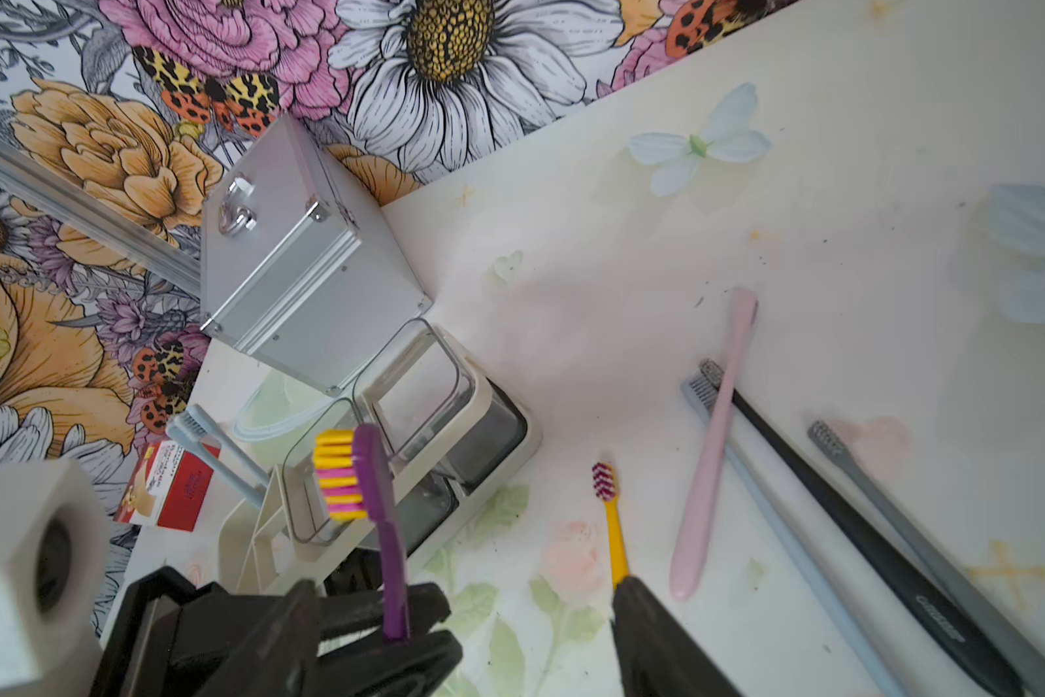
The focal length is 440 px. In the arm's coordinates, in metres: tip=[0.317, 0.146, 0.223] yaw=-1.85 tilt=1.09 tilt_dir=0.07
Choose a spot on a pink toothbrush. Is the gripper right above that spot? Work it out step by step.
Pink toothbrush: at (700, 503)
Going straight down, the gripper lands at: (675, 611)
Gap right in the picture: about 0.026 m
Gap up in the picture: about 0.053 m
Picture right, in the arm's axes = (cos(yaw), sin(yaw)) = (cos(-1.85), sin(-1.85)) = (-0.276, -0.961)
Picture up, in the arm's axes = (-sin(yaw), cos(yaw)) = (0.961, -0.276)
Move = gap right * picture right + gap up * picture up = 0.026 * (-0.276, -0.961) + 0.053 * (0.961, -0.276) = (0.044, -0.040) m
Goal = tip + move = (0.317, 0.146) + (0.044, -0.040) = (0.361, 0.106) m
Distance to move = sqrt(0.044^2 + (-0.040)^2) = 0.059 m
Lined up (within 0.02 m)? 0.059 >= 0.02, so no
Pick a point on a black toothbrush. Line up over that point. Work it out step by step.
Black toothbrush: at (927, 603)
Going straight down, the gripper lands at: (675, 611)
Gap right in the picture: about 0.110 m
Gap up in the picture: about 0.004 m
Picture right, in the arm's axes = (cos(yaw), sin(yaw)) = (cos(-1.85), sin(-1.85)) = (-0.276, -0.961)
Picture up, in the arm's axes = (-sin(yaw), cos(yaw)) = (0.961, -0.276)
Move = gap right * picture right + gap up * picture up = 0.110 * (-0.276, -0.961) + 0.004 * (0.961, -0.276) = (-0.027, -0.107) m
Goal = tip + move = (0.317, 0.146) + (-0.027, -0.107) = (0.290, 0.039) m
Distance to move = sqrt((-0.027)^2 + (-0.107)^2) = 0.110 m
Lined up to begin with (within 0.02 m)? 0.110 >= 0.02, so no
